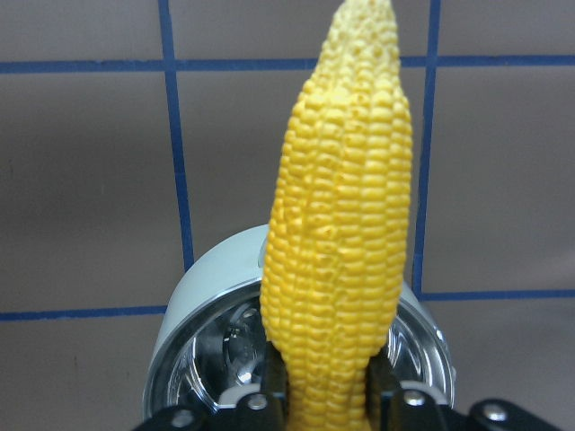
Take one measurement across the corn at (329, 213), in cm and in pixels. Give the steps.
Physical span ~ 4.1 cm
Endpoints: (273, 207), (407, 223)
Apparent span = sqrt((407 - 273)**2 + (223 - 207)**2) = 135 px
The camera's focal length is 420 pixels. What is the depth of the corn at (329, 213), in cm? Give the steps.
Distance = focal length * physical span / apparent span = 420 * 4.1 / 135 = 12.8 cm
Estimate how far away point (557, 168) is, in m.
0.42
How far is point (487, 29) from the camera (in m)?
0.38
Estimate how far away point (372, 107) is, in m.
0.12
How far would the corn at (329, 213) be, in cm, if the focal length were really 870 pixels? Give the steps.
Distance = focal length * physical span / apparent span = 870 * 4.1 / 135 = 26.4 cm
